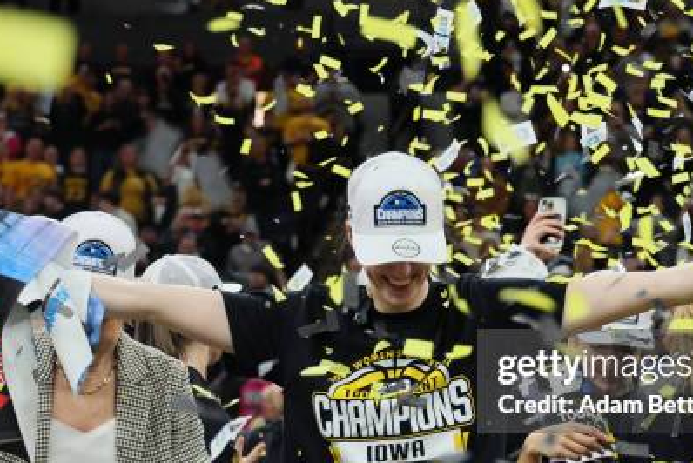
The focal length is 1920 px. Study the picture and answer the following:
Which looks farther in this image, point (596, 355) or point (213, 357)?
point (213, 357)

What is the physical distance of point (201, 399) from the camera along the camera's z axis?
549cm

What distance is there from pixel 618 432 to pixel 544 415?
1.19 feet

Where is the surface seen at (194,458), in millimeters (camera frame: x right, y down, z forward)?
(-386, 576, 4858)

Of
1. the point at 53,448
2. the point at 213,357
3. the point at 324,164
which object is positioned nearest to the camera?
the point at 53,448

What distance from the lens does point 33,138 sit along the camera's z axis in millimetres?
15783

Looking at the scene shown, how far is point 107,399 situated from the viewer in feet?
15.6

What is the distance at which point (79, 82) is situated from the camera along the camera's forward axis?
1694 cm

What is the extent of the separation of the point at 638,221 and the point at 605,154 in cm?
75

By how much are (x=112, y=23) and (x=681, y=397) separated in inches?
566

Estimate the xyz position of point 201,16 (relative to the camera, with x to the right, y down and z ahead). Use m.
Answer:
(-1.35, -2.00, 17.92)

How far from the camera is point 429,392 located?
4839 mm

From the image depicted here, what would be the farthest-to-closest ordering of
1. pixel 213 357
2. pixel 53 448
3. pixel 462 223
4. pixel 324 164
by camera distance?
pixel 324 164 → pixel 462 223 → pixel 213 357 → pixel 53 448

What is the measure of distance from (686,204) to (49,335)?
5.31m

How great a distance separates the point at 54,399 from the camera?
4.71 metres

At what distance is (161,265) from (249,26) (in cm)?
1209

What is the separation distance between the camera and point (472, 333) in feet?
16.0

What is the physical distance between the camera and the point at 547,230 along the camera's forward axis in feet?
19.2

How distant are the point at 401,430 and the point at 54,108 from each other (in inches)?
467

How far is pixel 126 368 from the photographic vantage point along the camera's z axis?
4.78m

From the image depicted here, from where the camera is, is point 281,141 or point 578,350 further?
point 281,141

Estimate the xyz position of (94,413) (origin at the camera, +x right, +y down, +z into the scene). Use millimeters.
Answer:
(-621, 449, 4736)

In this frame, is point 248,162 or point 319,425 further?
point 248,162
